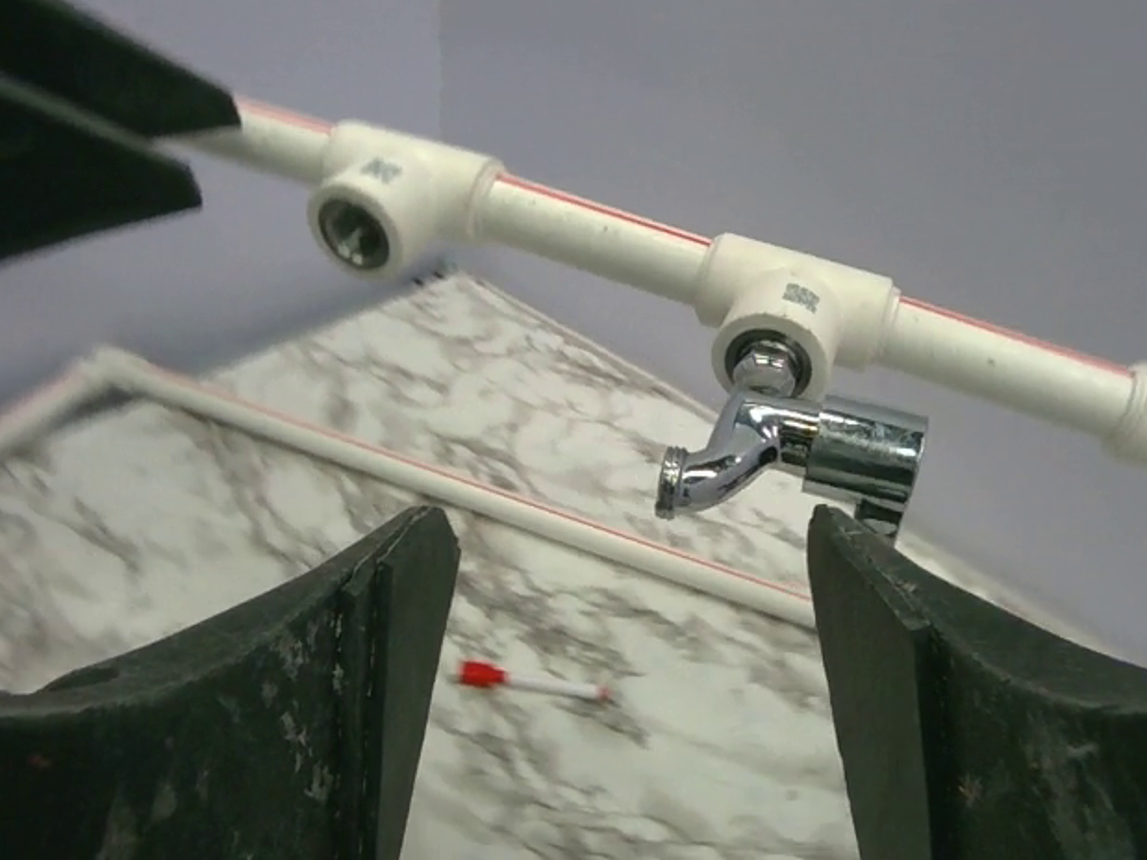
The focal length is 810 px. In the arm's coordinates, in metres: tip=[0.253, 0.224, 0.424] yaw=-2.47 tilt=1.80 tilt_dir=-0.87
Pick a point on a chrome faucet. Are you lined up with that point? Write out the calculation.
Chrome faucet: pixel (845, 443)
Where the gripper would land if lowered vertically: below the image
Offset right in the image ≈ 0.059 m
Offset up in the image ≈ 0.060 m
Image right, in the arm's axes = (cos(yaw), sin(yaw)) = (cos(-2.47), sin(-2.47)) = (-0.783, -0.622)
Image up, in the arm's axes = (-sin(yaw), cos(yaw)) = (0.622, -0.783)
Move = offset right × image right + offset up × image up = 0.059 × (-0.783, -0.622) + 0.060 × (0.622, -0.783) = (-0.009, -0.084) m
Target = tip + move = (0.253, 0.224) + (-0.009, -0.084) = (0.244, 0.140) m
Length of the move = √((-0.009)² + (-0.084)²) = 0.084 m
Lined up (within 0.02 m)? 0.084 ≥ 0.02, so no
